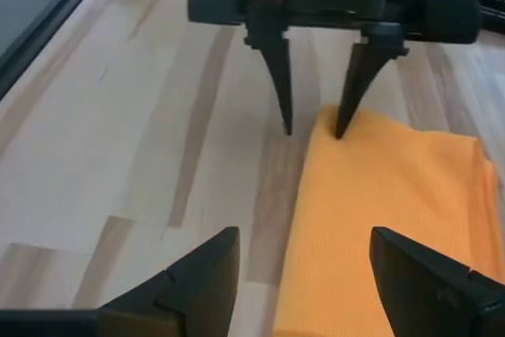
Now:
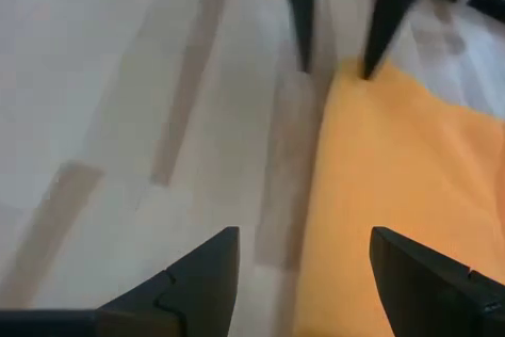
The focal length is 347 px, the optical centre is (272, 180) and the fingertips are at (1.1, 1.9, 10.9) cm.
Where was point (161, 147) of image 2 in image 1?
[175, 198]
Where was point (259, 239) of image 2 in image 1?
[251, 257]
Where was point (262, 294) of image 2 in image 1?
[253, 304]
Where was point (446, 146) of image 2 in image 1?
[417, 168]
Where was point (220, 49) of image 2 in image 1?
[219, 111]
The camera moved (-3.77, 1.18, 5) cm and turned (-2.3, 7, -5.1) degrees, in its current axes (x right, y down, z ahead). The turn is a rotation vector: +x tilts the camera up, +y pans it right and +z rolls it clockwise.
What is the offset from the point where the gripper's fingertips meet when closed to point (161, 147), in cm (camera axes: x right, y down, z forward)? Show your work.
Same point in image 1: (175, 198)
Lens distortion: small
Without the rotation = (175, 198) rotated by (2.3, -7, 5.1) degrees = (127, 174)
Parallax in x = 127 − 161 = -34 px
Pixels from centre = 127 − 272 = -145 px
Depth = (focal length × move right − pixels from centre × move ahead) ÷ parallax = (347 × (-3.77) − (-145) × 5) ÷ (-34) = (-1308.19 − (-725)) ÷ (-34) = -583.19 ÷ (-34) = 17.2 cm
Right of the camera = (x − centre x) × depth ÷ focal length = (161 − 272) × 17.2 ÷ 347 = -5.5 cm
Down from the camera = (y − centre y) × depth ÷ focal length = (147 − 180) × 17.2 ÷ 347 = -1.6 cm
Offset = (right, down, depth) − fingertips = (-5.5, -1.6, 17.2) − (1.1, 1.9, 10.9) = (-6.6, -3.5, 6.3) cm
Would the fingertips close on that exact spot? no
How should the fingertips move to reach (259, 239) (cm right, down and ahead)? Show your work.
Same point in image 1: (251, 257)
Lens distortion: small
Without the rotation = (251, 257) rotated by (2.3, -7, 5.1) degrees = (202, 240)
Parallax in x = 202 − 259 = -57 px
Pixels from centre = 202 − 272 = -70 px
Depth = (focal length × move right − pixels from centre × move ahead) ÷ parallax = (347 × (-3.77) − (-70) × 5) ÷ (-57) = (-1308.19 − (-350)) ÷ (-57) = -958.19 ÷ (-57) = 16.8 cm
Right of the camera = (x − centre x) × depth ÷ focal length = (259 − 272) × 16.8 ÷ 347 = -0.6 cm
Down from the camera = (y − centre y) × depth ÷ focal length = (239 − 180) × 16.8 ÷ 347 = 2.9 cm
Offset = (right, down, depth) − fingertips = (-0.6, 2.9, 16.8) − (1.1, 1.9, 10.9) = (-1.7, 1.0, 5.9) cm
Would the fingertips close on that exact spot? no
